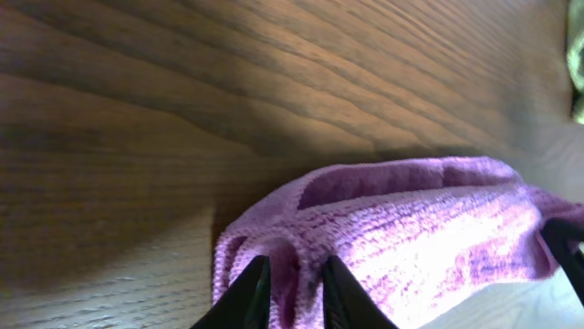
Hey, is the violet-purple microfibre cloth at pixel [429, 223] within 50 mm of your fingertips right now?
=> No
